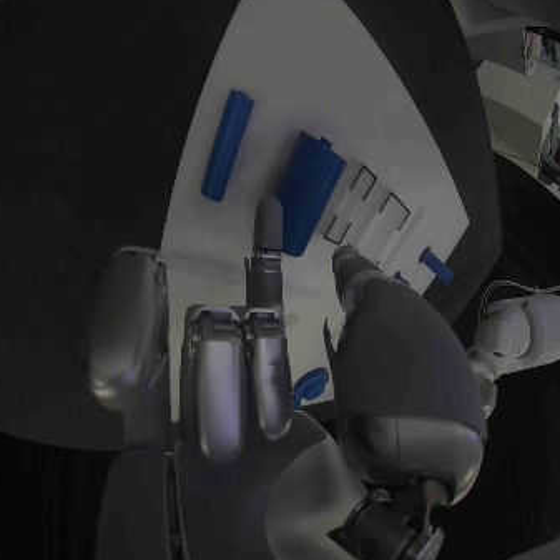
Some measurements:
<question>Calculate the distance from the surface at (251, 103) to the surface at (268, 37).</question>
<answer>0.035 m</answer>
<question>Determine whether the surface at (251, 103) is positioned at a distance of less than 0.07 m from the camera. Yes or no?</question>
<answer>no</answer>
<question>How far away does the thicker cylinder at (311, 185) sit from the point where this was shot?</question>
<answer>0.124 m</answer>
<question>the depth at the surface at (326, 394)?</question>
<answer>0.410 m</answer>
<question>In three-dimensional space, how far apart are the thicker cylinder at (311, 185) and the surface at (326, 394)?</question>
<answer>0.371 m</answer>
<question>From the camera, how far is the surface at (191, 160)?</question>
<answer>0.122 m</answer>
